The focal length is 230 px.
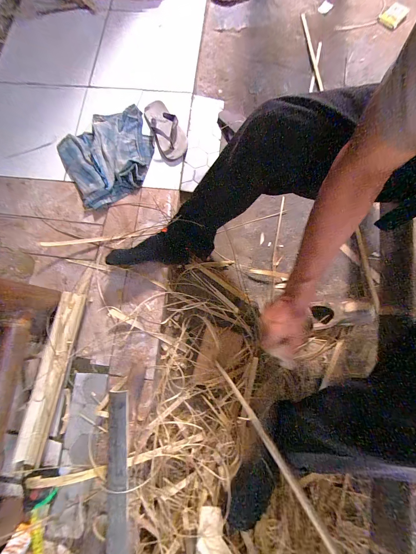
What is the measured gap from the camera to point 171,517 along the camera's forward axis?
555 millimetres

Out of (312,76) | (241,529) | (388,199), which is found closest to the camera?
(388,199)

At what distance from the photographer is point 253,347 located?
653mm

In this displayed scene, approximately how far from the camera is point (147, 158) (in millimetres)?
779

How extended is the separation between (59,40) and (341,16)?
3.885 ft

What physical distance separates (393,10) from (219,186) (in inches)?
47.70

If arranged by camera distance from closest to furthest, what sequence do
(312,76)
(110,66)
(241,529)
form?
(241,529), (312,76), (110,66)

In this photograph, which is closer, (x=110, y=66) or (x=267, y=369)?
(x=267, y=369)

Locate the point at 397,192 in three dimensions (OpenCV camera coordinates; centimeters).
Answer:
(32.1, -14.4, 39.2)

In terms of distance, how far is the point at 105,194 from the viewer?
74.7cm

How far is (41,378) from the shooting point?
0.627 m

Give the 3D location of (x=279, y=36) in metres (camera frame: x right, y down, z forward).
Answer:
(0.297, -1.004, 0.967)

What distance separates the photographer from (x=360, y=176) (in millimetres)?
339

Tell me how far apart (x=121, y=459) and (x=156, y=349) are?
0.256 metres

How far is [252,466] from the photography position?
57.4 centimetres

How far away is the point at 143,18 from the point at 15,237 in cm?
98.8

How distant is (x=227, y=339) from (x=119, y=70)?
132.2 cm

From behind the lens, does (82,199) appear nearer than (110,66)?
Yes

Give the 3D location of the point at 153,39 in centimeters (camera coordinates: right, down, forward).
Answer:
(-24.0, -105.2, 102.4)

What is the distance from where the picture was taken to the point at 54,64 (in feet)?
3.279

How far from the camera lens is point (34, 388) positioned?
2.028 feet

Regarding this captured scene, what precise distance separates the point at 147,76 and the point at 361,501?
183.0 cm
